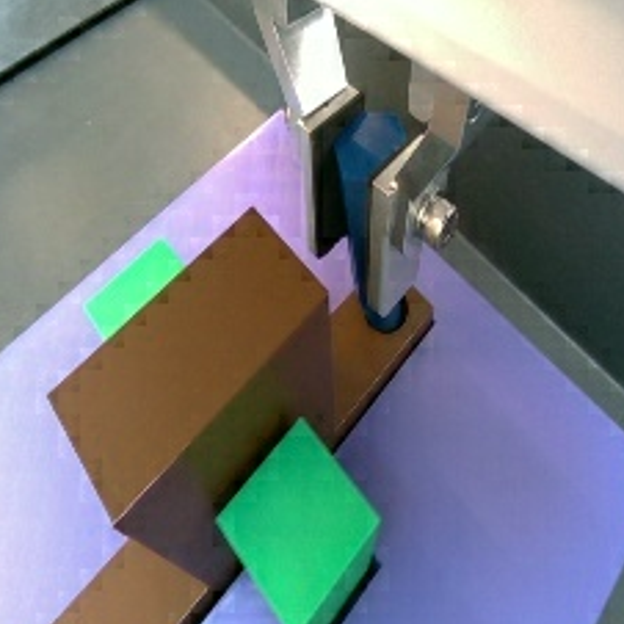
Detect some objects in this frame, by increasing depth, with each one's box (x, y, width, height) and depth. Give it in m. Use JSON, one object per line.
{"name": "brown block", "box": [50, 210, 284, 375], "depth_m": 0.092}
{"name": "green block", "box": [86, 240, 99, 100], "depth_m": 0.138}
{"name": "brown block", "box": [331, 290, 102, 155], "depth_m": 0.177}

